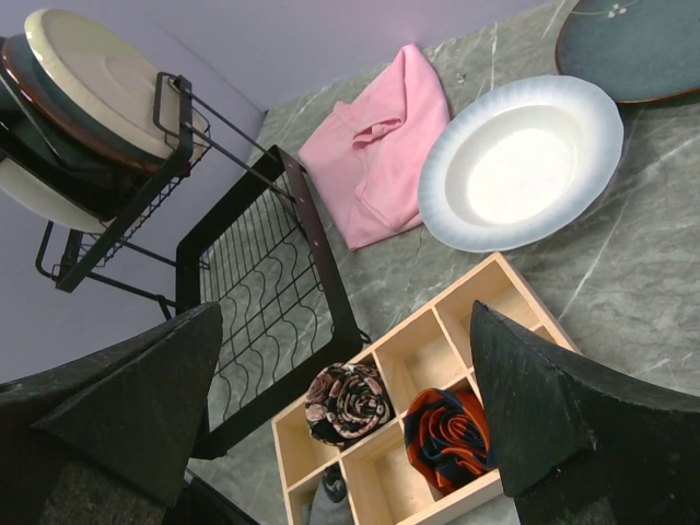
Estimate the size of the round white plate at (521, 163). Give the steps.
Actual size ≈ 20.6 cm
Edges: (421, 212), (618, 114)
Size in pixels = √((618 − 421)² + (212 − 114)²) = 220 px
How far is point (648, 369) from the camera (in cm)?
32.3
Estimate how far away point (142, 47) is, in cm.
81.1
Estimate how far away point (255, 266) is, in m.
0.693
